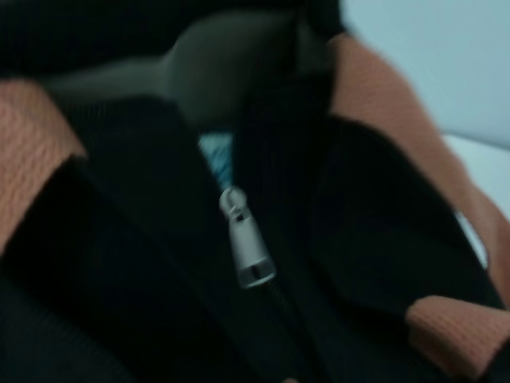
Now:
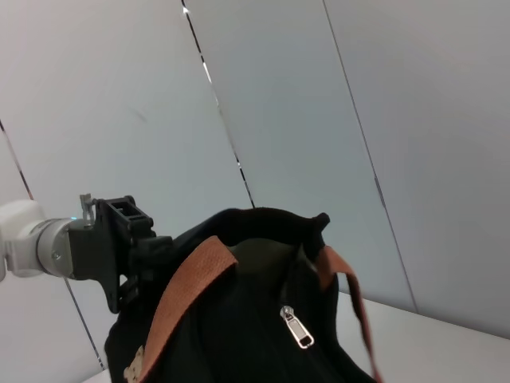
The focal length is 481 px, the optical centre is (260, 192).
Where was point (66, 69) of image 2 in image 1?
out of view
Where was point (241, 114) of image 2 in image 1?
out of view
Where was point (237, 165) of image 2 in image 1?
out of view
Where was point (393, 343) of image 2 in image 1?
[494, 187]
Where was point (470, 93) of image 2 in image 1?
out of view
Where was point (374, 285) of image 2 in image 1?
[474, 120]
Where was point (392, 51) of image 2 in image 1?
out of view
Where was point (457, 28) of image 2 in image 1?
out of view
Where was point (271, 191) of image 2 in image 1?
out of view
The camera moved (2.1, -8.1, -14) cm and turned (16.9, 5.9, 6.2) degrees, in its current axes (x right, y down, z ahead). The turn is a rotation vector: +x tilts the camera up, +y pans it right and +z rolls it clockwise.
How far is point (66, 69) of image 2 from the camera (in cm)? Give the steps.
In image 1: out of view, so can't triangulate
Depth ≈ 85.2 cm
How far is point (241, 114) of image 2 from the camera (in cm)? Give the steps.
In image 1: out of view, so can't triangulate
Depth ≈ 94.8 cm
